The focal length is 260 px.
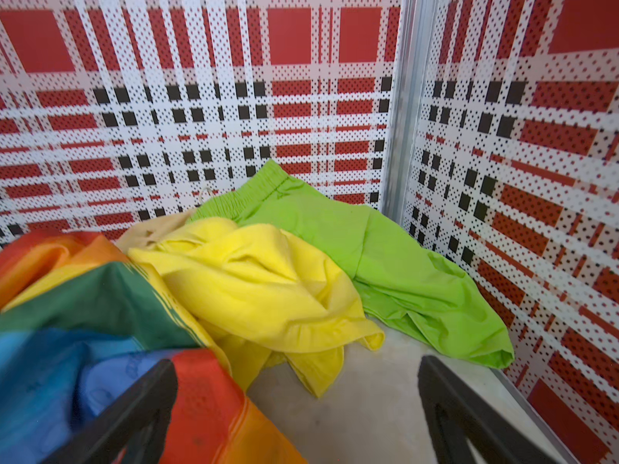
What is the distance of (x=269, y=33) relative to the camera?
15.77 inches

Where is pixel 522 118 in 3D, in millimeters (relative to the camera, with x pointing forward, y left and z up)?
(289, -232, 117)

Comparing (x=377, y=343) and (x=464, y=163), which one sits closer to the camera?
(x=377, y=343)

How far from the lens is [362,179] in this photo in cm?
54.7

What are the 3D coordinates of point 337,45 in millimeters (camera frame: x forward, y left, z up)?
(426, -46, 290)

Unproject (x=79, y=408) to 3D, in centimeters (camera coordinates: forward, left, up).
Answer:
(14.5, 13.2, -9.4)

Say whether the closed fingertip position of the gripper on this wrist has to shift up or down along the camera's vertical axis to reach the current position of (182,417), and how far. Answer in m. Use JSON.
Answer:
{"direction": "down", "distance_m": 0.049}

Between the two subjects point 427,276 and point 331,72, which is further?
point 331,72

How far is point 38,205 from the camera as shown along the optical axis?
0.454 m

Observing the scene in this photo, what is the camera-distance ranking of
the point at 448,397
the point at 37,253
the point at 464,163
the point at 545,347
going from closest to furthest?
the point at 448,397 < the point at 37,253 < the point at 545,347 < the point at 464,163

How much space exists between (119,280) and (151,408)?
0.382ft

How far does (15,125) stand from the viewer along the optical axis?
390mm

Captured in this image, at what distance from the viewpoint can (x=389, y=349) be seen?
0.325 meters

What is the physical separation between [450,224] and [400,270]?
0.407ft

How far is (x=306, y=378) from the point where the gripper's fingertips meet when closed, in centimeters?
21.2

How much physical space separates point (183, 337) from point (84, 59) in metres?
0.441

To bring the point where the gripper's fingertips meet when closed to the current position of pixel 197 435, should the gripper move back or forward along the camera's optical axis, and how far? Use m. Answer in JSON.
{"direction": "forward", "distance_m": 0.046}

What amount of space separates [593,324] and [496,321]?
0.253 ft

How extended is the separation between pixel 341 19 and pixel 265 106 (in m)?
0.174

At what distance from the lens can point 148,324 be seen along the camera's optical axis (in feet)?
0.595

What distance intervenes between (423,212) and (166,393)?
1.584 ft

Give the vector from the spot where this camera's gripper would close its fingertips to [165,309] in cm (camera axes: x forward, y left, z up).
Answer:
(7.9, 9.4, -0.1)

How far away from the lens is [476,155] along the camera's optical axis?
35.6 cm

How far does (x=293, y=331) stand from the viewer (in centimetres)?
24.7

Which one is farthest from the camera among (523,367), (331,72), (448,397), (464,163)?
(331,72)

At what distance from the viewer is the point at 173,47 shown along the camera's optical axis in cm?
38.5

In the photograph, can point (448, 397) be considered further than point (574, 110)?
No
